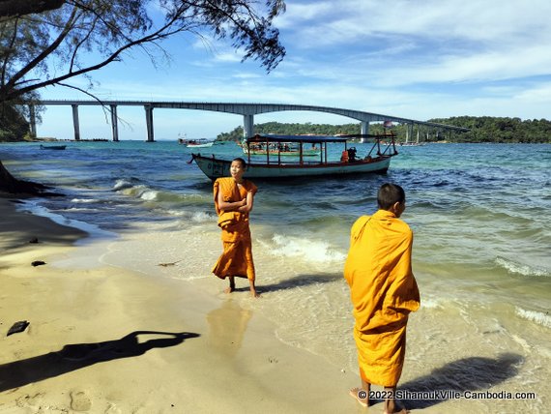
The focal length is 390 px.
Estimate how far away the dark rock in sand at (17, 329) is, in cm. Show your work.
Opposite edges: (7, 330), (29, 324)
True size ~ 21.2 cm
Size in the image = sqrt((29 - 7)**2 + (330 - 324)**2) = 23 px
Depth = focal length * true size / size in the image = 390 * 21.2 / 23 = 359.5 cm
